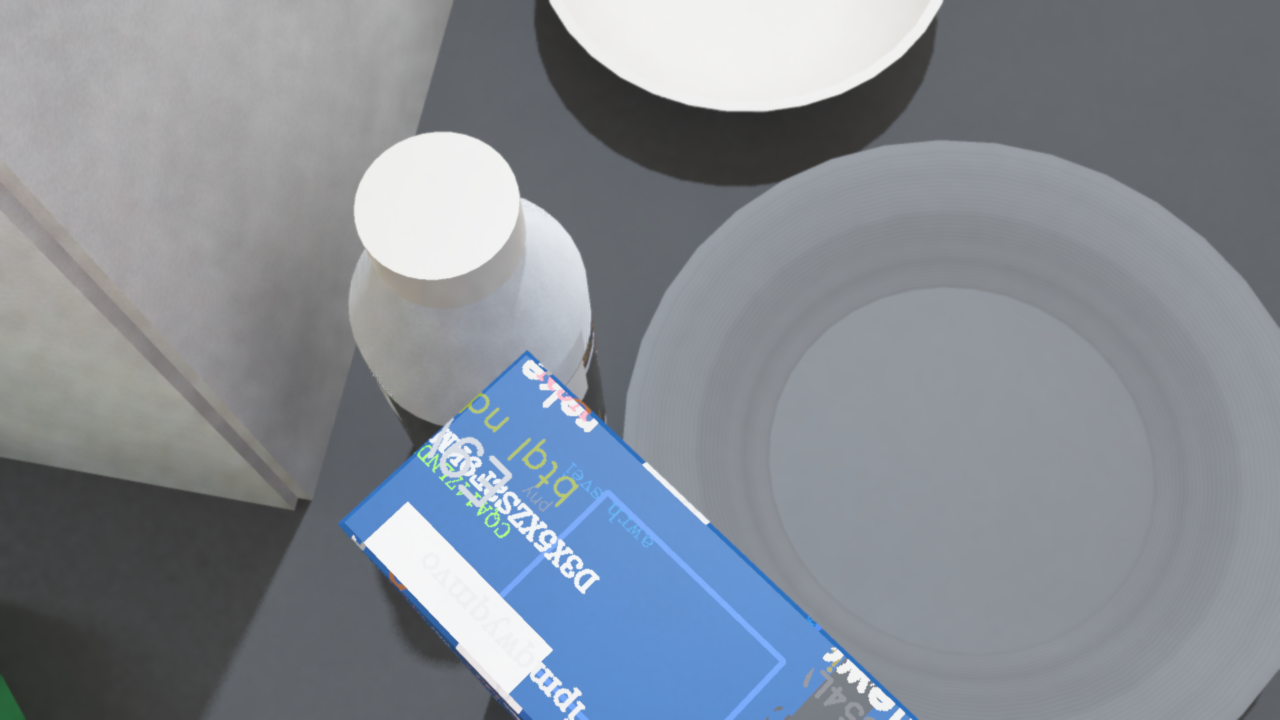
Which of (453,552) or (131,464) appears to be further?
(131,464)

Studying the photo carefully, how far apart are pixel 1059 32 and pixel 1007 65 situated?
20mm

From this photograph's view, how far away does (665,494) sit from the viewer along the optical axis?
0.191 metres

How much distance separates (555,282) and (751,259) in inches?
4.38

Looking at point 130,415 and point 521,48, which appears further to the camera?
point 521,48

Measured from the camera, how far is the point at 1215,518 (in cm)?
35.2

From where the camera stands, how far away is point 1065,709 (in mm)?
335

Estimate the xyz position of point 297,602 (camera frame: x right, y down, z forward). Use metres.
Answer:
(-0.089, 0.063, 0.360)

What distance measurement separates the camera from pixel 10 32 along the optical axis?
19.6cm

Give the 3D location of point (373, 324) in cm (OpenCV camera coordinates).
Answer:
(-5.3, -0.7, 27.5)

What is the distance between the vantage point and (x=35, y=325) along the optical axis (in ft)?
0.850

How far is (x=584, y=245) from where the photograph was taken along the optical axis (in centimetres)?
39.6

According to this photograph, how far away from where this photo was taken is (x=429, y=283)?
9.74 inches

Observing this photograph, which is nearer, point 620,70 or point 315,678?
point 315,678

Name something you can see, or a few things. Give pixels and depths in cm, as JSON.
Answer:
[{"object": "plate", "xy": [984, 432], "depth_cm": 36.8}]

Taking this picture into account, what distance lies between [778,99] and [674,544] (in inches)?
8.51

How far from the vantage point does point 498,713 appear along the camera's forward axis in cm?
34.9

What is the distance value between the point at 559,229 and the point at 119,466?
14.8 centimetres
